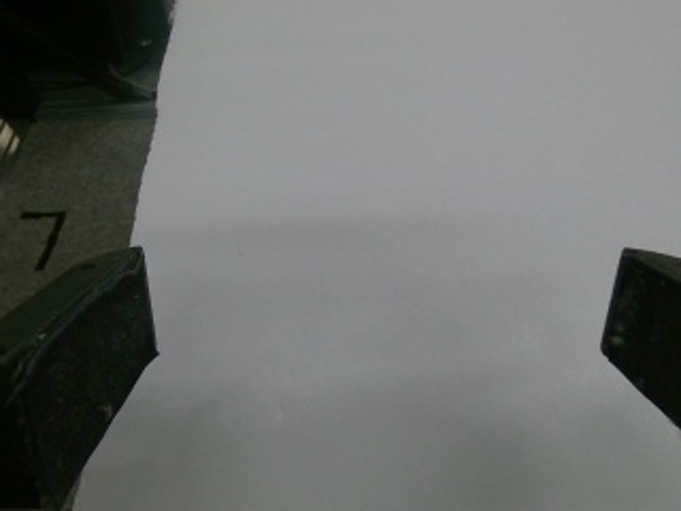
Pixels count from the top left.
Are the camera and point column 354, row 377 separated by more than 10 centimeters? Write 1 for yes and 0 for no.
1
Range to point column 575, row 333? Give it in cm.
14.8 centimeters.
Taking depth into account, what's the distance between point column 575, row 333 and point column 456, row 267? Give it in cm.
4.3 centimeters.
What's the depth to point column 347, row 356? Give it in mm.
142 millimeters.
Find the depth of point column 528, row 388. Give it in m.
0.137 meters.
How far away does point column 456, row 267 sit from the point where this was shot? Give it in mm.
163 millimeters.
